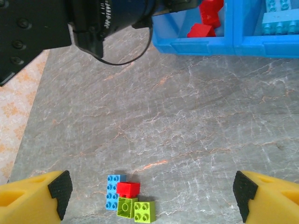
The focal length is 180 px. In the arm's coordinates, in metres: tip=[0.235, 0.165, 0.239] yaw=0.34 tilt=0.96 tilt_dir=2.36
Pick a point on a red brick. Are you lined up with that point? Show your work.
Red brick: at (128, 188)
Where the gripper would land if lowered vertically: (231, 180)
Gap right in the picture ≈ -0.168 m
Gap up in the picture ≈ -0.014 m
Picture right, in the arm's axes = (cos(yaw), sin(yaw)) = (cos(0.34), sin(0.34)) = (0.943, 0.333)
Picture up, in the arm's axes = (-sin(yaw), cos(yaw)) = (-0.333, 0.943)
Move = gap right * picture right + gap up * picture up = -0.168 * (0.943, 0.333) + (-0.014) * (-0.333, 0.943) = (-0.154, -0.069) m
New position = tip + move = (0.235, 0.165) + (-0.154, -0.069) = (0.081, 0.096) m
Length of the move = sqrt((-0.154)^2 + (-0.069)^2) = 0.169 m
Lined up (within 0.02 m)? 0.169 >= 0.02, so no
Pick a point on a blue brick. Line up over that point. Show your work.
Blue brick: at (113, 191)
Where the gripper would land if lowered vertically: (231, 180)
Gap right in the picture ≈ -0.214 m
Gap up in the picture ≈ -0.019 m
Picture right, in the arm's axes = (cos(yaw), sin(yaw)) = (cos(0.34), sin(0.34)) = (0.943, 0.333)
Picture up, in the arm's axes = (-sin(yaw), cos(yaw)) = (-0.333, 0.943)
Move = gap right * picture right + gap up * picture up = -0.214 * (0.943, 0.333) + (-0.019) * (-0.333, 0.943) = (-0.195, -0.089) m
New position = tip + move = (0.235, 0.165) + (-0.195, -0.089) = (0.040, 0.076) m
Length of the move = sqrt((-0.195)^2 + (-0.089)^2) = 0.214 m
Lined up already (within 0.02 m)? 0.214 >= 0.02, so no
